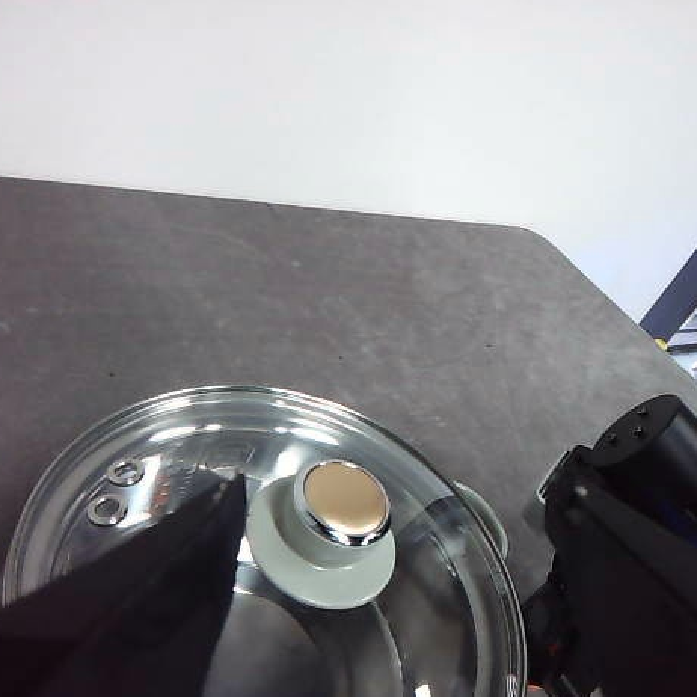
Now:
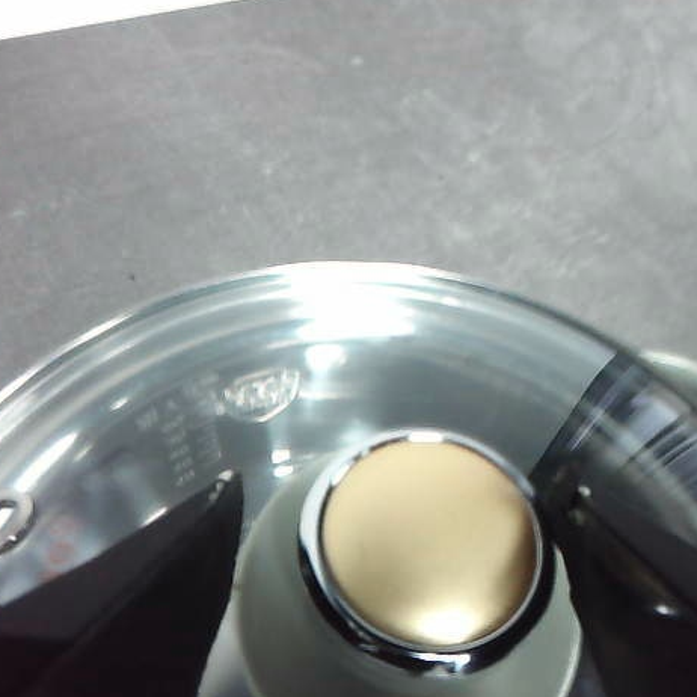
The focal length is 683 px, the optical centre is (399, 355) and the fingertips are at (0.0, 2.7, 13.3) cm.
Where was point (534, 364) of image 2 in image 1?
[392, 474]
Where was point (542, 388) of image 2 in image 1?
[395, 489]
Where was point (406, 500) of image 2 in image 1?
[339, 483]
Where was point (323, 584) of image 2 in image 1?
[306, 501]
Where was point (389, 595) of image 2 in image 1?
[331, 511]
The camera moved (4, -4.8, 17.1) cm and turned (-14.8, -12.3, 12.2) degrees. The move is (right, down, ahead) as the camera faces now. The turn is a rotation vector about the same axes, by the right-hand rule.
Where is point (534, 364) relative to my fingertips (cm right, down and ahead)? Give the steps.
Match in image 1: (392, 474)
Lens distortion: small
Without the rotation = (392, 474) rotated by (14.8, 12.3, -12.2) degrees = (546, 280)
Parallax in y = 280 - 364 = -84 px
Pixels from centre = 280 - 355 = -75 px
Depth = (focal length × move down - pixels from centre × move ahead) / parallax = (683 × (-4.8) - (-75) × 17.1) / (-84) = (-3278.4 - (-1282.5)) / (-84) = -1995.9 / (-84) = 23.8 cm
Right of the camera = (x - centre x) × depth / focal length = (534 - 399) × 23.8 / 683 = 4.7 cm
Down from the camera = (y - centre y) × depth / focal length = (364 - 355) × 23.8 / 683 = 0.3 cm
From the fingertips = (right, down, depth) - fingertips = (4.7, 0.3, 23.8) - (0.0, 2.7, 13.3) = (4.7, -2.4, 10.5) cm
Would closing now pinch that exact spot? no
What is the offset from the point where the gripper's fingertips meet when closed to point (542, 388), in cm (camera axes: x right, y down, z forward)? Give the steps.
Match in image 1: (395, 489)
Lens distortion: small
Without the rotation = (395, 489) rotated by (14.8, 12.3, -12.2) degrees = (552, 295)
Parallax in y = 295 - 388 = -93 px
Pixels from centre = 295 - 355 = -60 px
Depth = (focal length × move down - pixels from centre × move ahead) / parallax = (683 × (-4.8) - (-60) × 17.1) / (-93) = (-3278.4 - (-1026)) / (-93) = -2252.4 / (-93) = 24.2 cm
Right of the camera = (x - centre x) × depth / focal length = (542 - 399) × 24.2 / 683 = 5.1 cm
Down from the camera = (y - centre y) × depth / focal length = (388 - 355) × 24.2 / 683 = 1.2 cm
From the fingertips = (right, down, depth) - fingertips = (5.1, 1.2, 24.2) - (0.0, 2.7, 13.3) = (5.1, -1.5, 10.9) cm
Would closing now pinch that exact spot? no
